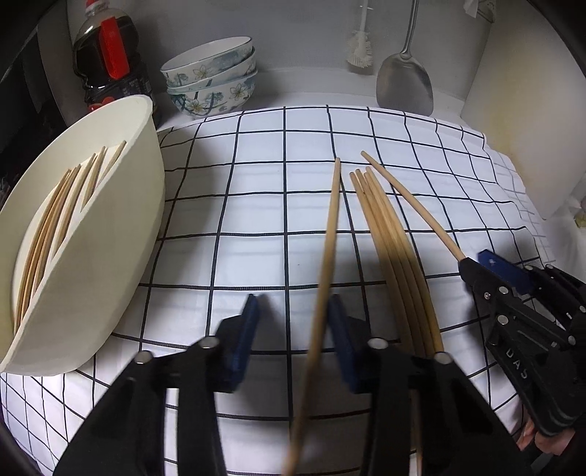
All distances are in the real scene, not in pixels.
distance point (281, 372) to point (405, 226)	5.3 in.
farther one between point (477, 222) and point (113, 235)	Point (477, 222).
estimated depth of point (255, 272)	5.5 in.
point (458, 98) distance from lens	11.1 in.
